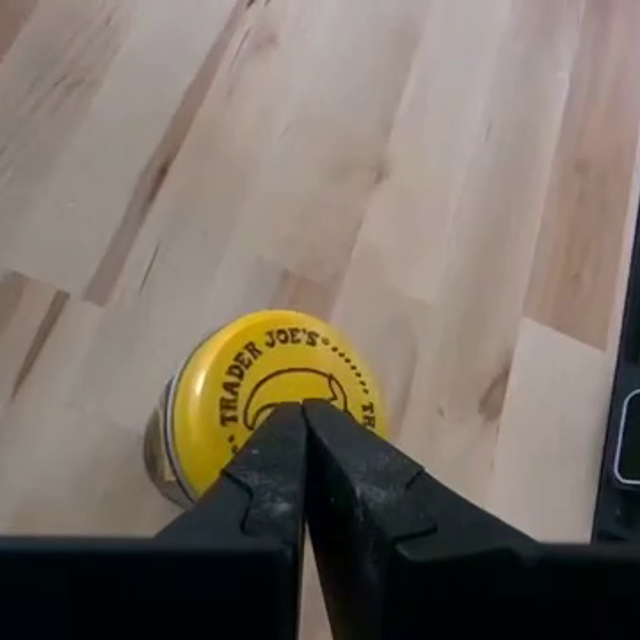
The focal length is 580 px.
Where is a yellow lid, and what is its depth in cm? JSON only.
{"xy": [280, 358], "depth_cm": 12.2}
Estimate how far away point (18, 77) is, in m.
0.253
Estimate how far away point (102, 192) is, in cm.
24.6
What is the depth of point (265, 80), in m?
0.277
